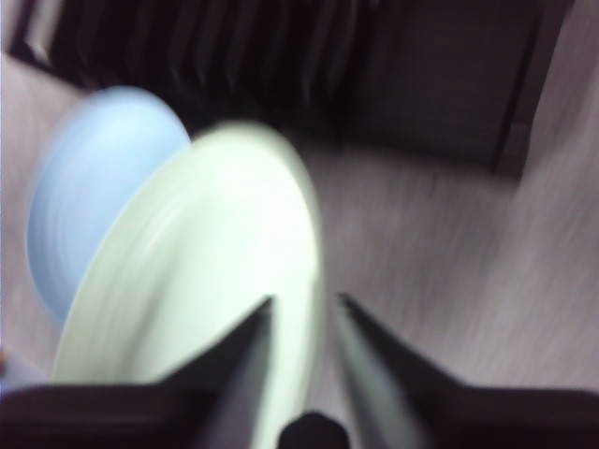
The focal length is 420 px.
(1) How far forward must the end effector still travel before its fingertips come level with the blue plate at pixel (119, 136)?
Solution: 0.274 m
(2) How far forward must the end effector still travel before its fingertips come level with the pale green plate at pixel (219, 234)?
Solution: 0.068 m
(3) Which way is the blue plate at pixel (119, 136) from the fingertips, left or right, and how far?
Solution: left 0.170 m
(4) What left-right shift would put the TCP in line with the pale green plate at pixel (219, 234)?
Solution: left 0.041 m
